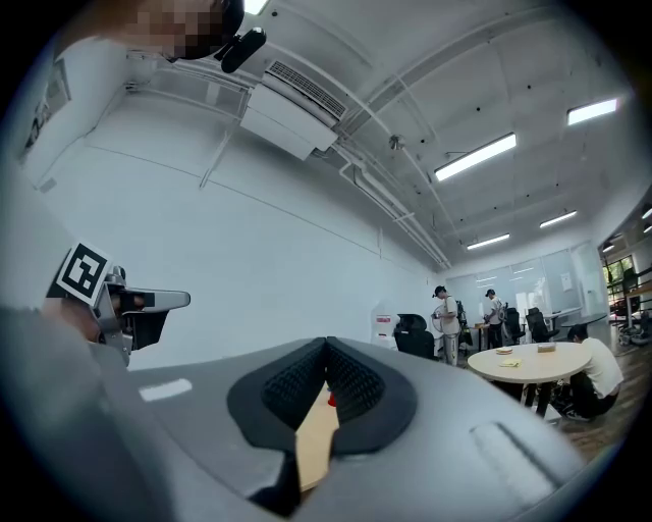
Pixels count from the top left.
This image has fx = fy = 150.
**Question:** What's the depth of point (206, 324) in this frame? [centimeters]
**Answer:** About 90.4 centimeters.

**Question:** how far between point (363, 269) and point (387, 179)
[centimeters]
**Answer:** I'd say 149.5 centimeters.

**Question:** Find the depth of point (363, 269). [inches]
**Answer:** Somewhere near 84.6 inches.

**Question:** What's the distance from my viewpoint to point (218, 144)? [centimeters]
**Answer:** Depth: 120.6 centimeters.

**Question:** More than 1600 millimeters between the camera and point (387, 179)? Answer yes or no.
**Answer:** Yes.

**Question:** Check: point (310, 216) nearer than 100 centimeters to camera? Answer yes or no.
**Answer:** No.

